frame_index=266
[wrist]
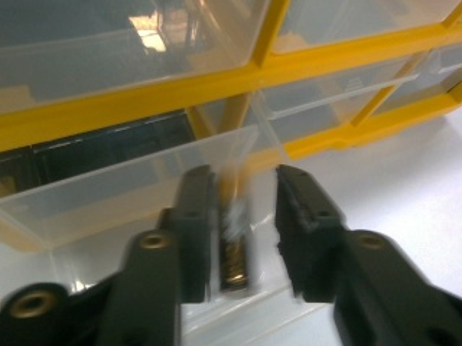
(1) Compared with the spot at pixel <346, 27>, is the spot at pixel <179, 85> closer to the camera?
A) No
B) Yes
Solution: B
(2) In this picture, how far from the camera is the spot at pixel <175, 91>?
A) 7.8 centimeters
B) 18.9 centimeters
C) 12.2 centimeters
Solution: C
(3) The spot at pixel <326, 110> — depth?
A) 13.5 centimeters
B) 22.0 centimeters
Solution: B
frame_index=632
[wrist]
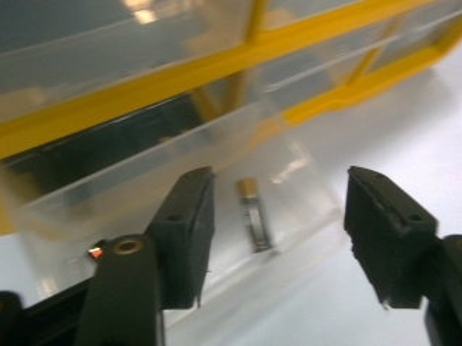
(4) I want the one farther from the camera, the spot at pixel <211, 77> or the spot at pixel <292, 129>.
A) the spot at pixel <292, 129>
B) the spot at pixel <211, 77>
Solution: A
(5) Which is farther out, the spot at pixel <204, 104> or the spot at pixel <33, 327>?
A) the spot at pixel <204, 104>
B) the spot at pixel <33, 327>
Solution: A
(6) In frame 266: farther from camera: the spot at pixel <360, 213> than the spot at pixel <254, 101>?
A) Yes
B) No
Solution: A
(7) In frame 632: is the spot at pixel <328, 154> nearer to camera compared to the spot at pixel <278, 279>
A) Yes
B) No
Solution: B
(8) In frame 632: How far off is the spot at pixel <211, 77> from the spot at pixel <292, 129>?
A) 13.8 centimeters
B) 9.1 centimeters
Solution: A
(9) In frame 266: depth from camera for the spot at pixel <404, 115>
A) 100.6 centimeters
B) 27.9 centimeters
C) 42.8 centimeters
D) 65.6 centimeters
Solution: B
